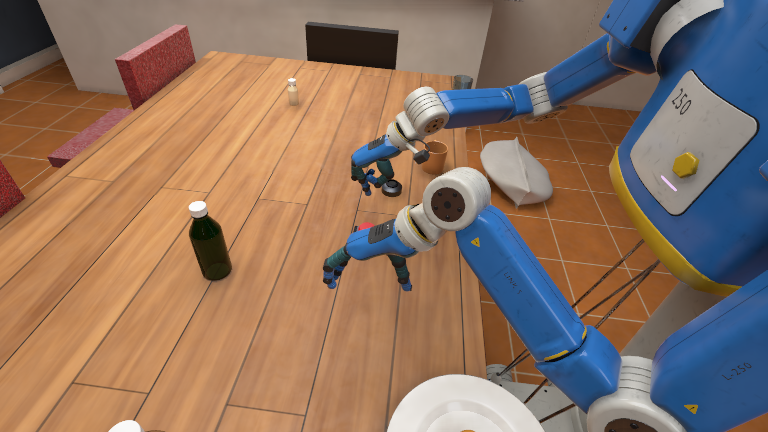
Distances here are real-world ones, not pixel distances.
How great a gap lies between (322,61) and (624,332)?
176.8 cm

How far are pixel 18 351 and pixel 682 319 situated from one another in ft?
3.848

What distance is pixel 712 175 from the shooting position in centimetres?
45.4

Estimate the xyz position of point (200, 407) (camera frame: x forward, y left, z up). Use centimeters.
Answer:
(64.6, 29.4, -30.7)

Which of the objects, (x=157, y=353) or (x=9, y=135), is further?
(x=9, y=135)

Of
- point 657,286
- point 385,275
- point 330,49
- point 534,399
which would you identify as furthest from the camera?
point 657,286

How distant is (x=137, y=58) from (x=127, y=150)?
0.394m

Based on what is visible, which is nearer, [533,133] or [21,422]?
[21,422]

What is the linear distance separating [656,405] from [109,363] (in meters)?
0.802

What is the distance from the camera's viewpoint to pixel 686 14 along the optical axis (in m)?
0.528

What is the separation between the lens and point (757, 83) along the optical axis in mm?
416

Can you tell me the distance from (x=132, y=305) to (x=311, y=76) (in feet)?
3.841

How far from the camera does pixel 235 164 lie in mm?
1158

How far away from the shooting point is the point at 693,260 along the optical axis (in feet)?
1.551

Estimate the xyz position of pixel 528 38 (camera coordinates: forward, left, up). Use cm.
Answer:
(313.8, -112.4, 138.1)

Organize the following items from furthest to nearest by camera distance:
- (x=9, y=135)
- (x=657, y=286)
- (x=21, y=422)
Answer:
(x=9, y=135)
(x=657, y=286)
(x=21, y=422)

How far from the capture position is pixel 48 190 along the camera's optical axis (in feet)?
3.353

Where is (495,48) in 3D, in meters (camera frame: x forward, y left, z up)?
(3.212, -0.888, 1.334)

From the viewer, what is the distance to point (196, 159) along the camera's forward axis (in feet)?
3.821

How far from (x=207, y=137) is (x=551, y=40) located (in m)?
2.859

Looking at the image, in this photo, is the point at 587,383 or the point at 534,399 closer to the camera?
the point at 587,383

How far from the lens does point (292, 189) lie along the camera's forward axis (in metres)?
1.087

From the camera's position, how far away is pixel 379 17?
8.216 ft
